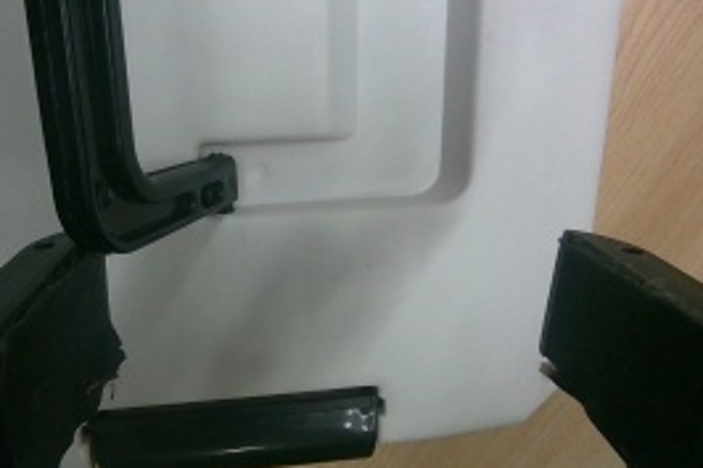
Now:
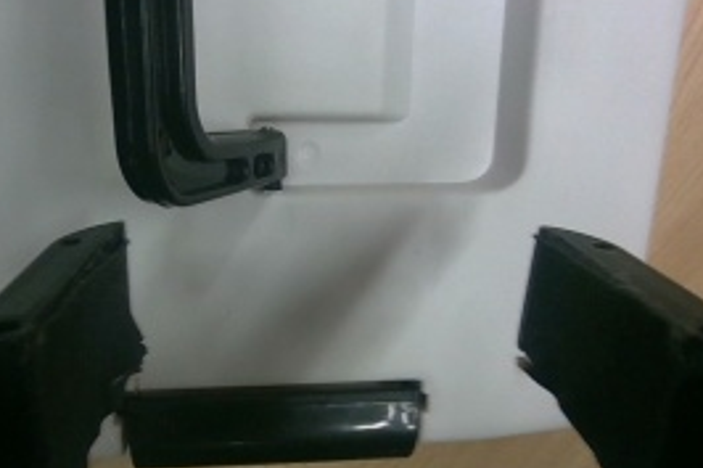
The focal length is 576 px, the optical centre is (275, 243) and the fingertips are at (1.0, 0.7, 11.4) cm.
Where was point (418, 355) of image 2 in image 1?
[375, 363]
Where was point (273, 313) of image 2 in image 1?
[233, 329]
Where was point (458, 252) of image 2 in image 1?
[411, 263]
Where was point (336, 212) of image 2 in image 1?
[290, 231]
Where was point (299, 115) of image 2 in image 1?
[247, 139]
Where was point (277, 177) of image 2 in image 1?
[228, 202]
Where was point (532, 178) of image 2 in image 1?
[480, 187]
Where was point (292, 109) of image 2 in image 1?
[239, 134]
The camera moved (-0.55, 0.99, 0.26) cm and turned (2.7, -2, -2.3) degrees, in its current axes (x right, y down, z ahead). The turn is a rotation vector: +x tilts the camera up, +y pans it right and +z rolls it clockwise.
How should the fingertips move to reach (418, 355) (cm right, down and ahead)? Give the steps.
Same point in image 1: (375, 363)
Lens distortion: small
Without the rotation = (375, 363) rotated by (-2.7, 2, 2.3) degrees = (392, 397)
Disparity in y = 397 - 355 = 42 px
Pixels from centre = 397 - 243 = 154 px
Depth = (focal length × move down - pixels from centre × move ahead) / disparity = (576 × 0.99 - 154 × 0.26) / 42 = (570.24 - 40.04) / 42 = 530.2 / 42 = 12.6 cm
Right of the camera = (x - centre x) × depth / focal length = (418 - 275) × 12.6 / 576 = 3.1 cm
Down from the camera = (y - centre y) × depth / focal length = (355 - 243) × 12.6 / 576 = 2.5 cm
Offset = (right, down, depth) - fingertips = (3.1, 2.5, 12.6) - (1.0, 0.7, 11.4) = (2.1, 1.8, 1.2) cm
Is that point where the fingertips would close? no
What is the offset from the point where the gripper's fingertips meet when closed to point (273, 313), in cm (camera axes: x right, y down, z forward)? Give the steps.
Same point in image 1: (233, 329)
Lens distortion: small
Without the rotation = (233, 329) rotated by (-2.7, 2, 2.3) degrees = (249, 355)
Disparity in y = 355 - 313 = 42 px
Pixels from centre = 355 - 243 = 112 px
Depth = (focal length × move down - pixels from centre × move ahead) / disparity = (576 × 0.99 - 112 × 0.26) / 42 = (570.24 - 29.12) / 42 = 541.12 / 42 = 12.9 cm
Right of the camera = (x - centre x) × depth / focal length = (273 - 275) × 12.9 / 576 = 0.0 cm
Down from the camera = (y - centre y) × depth / focal length = (313 - 243) × 12.9 / 576 = 1.6 cm
Offset = (right, down, depth) - fingertips = (0.0, 1.6, 12.9) - (1.0, 0.7, 11.4) = (-1.0, 0.9, 1.5) cm
Is that point where the fingertips would close? maybe
